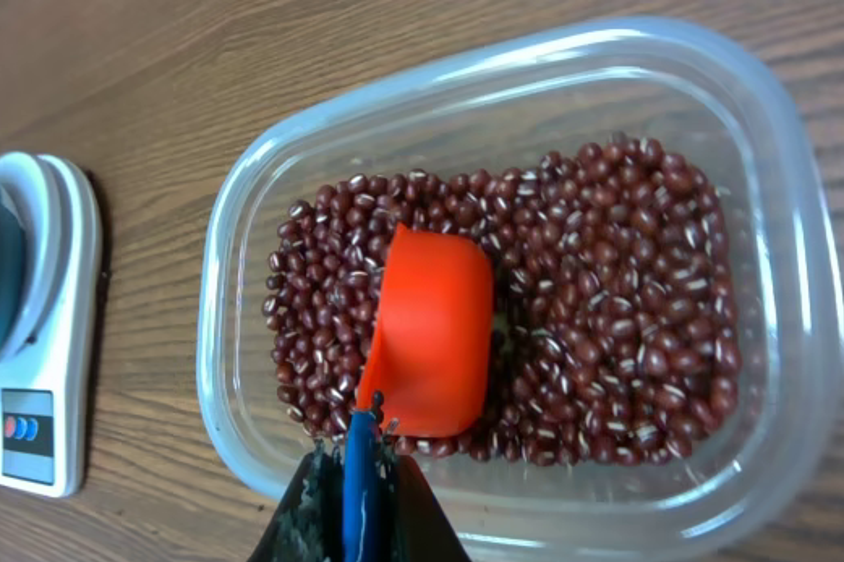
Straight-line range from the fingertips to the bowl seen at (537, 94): 0.10 meters.
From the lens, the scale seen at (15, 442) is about 0.33 meters away.
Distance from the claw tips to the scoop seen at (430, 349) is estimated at 0.05 meters.
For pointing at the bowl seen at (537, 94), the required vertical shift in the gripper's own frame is up.
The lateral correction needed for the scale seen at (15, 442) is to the left.
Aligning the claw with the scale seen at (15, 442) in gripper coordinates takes 0.23 meters left and 0.15 meters down.
